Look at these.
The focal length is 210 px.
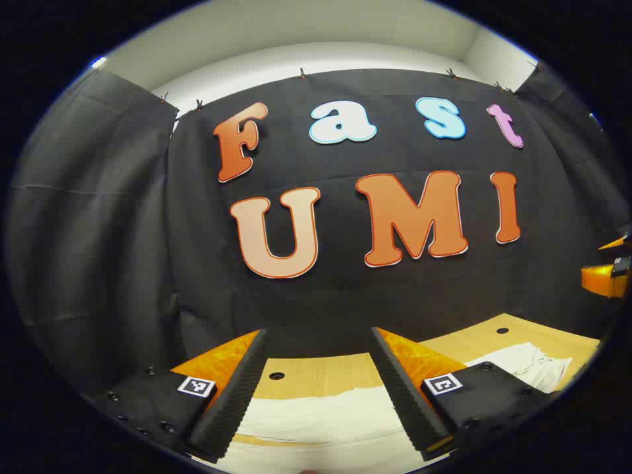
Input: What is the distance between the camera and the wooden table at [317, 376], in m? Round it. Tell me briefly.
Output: 0.56 m or so.
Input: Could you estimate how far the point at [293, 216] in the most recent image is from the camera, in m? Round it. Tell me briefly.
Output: I'd say 0.65 m.
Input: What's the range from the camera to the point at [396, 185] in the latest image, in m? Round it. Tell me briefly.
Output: 0.61 m, roughly.
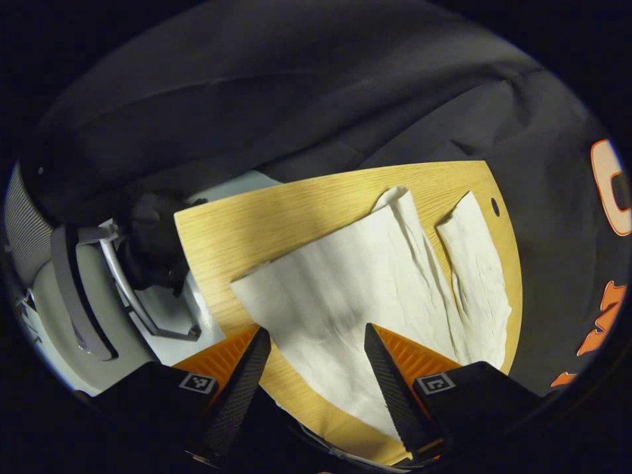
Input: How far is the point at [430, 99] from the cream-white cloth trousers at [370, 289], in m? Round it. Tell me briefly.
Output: ~0.65 m
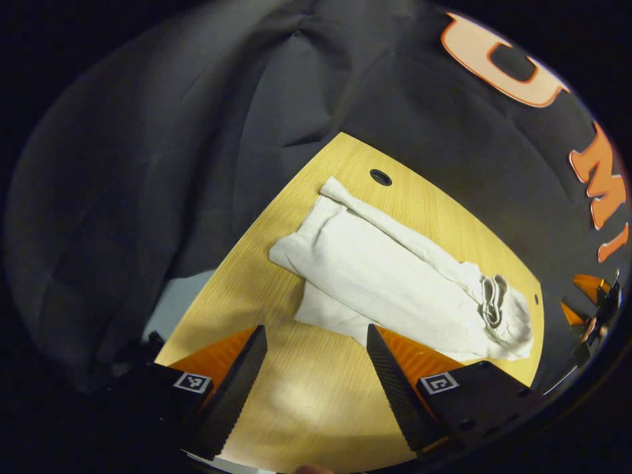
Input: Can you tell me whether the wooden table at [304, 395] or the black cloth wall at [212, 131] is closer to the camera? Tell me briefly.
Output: Looks like the wooden table.
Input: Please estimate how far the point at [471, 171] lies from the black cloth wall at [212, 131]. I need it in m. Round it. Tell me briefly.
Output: Around 0.68 m, point to point.
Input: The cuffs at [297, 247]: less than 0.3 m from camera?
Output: Yes.
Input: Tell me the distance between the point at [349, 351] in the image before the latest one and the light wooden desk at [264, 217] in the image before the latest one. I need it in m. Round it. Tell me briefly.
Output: 0.15 m or so.
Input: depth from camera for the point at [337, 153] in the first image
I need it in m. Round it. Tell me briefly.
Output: Approximately 0.63 m.
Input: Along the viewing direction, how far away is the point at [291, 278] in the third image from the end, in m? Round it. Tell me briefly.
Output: I'd say 0.67 m.
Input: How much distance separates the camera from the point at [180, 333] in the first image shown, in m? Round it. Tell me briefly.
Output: 0.62 m or so.
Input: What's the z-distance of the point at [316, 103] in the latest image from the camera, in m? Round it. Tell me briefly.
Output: Maybe 0.38 m.
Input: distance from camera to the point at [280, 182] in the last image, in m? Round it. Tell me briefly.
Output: Maybe 0.51 m.
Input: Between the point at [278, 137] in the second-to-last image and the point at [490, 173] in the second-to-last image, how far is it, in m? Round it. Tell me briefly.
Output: Estimated: 0.73 m.
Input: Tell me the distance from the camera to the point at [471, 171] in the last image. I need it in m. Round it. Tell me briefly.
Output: Roughly 0.44 m.
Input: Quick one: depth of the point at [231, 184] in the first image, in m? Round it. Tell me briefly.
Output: I'd estimate 0.67 m.
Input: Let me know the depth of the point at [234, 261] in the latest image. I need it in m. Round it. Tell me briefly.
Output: Maybe 0.22 m.
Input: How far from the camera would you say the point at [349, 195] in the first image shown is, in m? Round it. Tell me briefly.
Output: Estimated at 0.63 m.
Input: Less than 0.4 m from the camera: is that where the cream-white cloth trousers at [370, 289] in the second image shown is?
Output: Yes.
